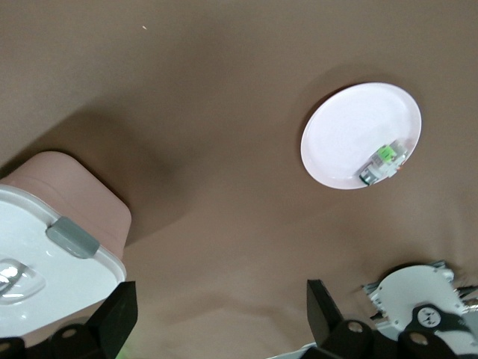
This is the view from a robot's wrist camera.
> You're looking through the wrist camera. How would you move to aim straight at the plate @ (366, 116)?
right: 8.1 inches, up: 4.9 inches
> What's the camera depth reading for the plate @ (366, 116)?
approx. 17.3 inches
